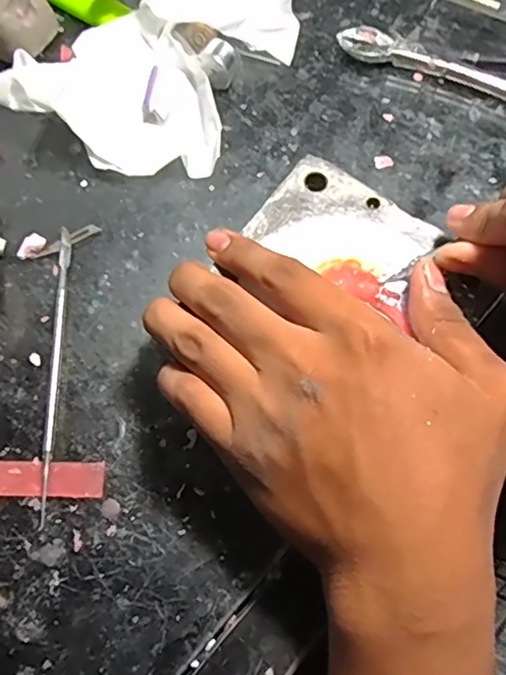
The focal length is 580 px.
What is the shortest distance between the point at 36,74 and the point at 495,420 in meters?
0.29

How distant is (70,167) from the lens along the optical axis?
342 millimetres

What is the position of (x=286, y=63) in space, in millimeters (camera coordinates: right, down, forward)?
(21, -172, 374)

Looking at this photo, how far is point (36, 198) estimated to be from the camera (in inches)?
13.20

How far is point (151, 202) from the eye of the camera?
0.33 meters

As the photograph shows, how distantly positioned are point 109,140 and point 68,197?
4.0 cm

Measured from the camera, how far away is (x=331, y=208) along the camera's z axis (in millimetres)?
288

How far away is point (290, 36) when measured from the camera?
1.239 ft

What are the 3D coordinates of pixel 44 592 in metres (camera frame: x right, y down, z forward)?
(-0.095, 0.116, 0.257)

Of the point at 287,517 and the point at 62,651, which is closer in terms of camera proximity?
the point at 287,517

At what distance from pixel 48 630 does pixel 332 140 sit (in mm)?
303

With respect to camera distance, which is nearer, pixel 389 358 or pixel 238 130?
pixel 389 358

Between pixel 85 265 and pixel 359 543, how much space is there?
0.678 feet

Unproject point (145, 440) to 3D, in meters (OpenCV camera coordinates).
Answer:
(-0.054, 0.051, 0.285)

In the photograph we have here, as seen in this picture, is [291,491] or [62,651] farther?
[62,651]

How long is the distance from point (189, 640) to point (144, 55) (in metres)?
0.33

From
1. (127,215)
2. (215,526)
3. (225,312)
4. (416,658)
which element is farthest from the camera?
(127,215)

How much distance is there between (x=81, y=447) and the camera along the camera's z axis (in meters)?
0.28

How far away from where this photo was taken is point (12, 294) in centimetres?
31.2

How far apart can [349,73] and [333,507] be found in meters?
0.28

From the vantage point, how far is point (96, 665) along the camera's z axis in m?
0.25

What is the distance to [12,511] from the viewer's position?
270 millimetres

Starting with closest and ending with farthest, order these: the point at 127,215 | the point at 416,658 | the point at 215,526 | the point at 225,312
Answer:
1. the point at 416,658
2. the point at 225,312
3. the point at 215,526
4. the point at 127,215
